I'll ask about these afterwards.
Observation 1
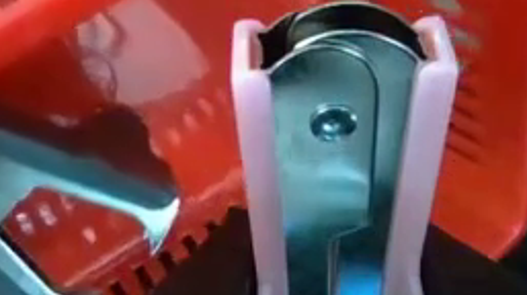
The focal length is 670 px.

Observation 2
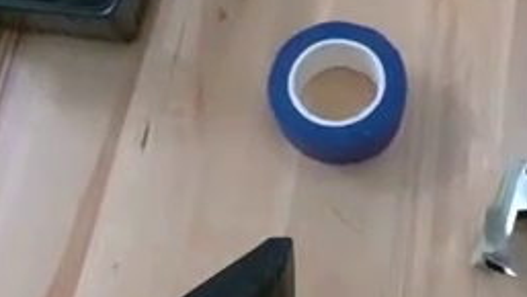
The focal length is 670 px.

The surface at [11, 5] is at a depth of 30.5cm.
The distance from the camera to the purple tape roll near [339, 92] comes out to 32.0cm.
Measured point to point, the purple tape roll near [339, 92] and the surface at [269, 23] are 5.5cm apart.
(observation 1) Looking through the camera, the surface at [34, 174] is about 12.3cm away.
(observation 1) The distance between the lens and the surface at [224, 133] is 17.4cm.
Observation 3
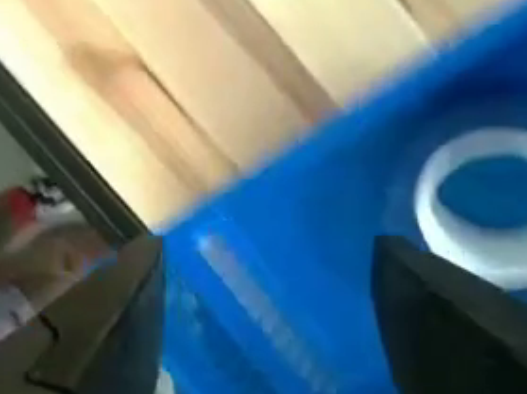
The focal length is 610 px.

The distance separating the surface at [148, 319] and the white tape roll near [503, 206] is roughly 14.3cm.
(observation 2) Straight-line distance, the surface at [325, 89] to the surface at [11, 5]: 14.2cm.
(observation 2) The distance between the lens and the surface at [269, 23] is 34.3cm.
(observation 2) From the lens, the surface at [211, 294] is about 8.4cm away.
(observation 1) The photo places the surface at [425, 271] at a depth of 8.7cm.
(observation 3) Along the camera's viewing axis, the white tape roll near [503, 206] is 19.7cm out.
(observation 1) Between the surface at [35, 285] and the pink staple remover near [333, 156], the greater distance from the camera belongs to the surface at [35, 285].
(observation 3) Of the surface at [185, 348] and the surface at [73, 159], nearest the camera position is the surface at [185, 348].
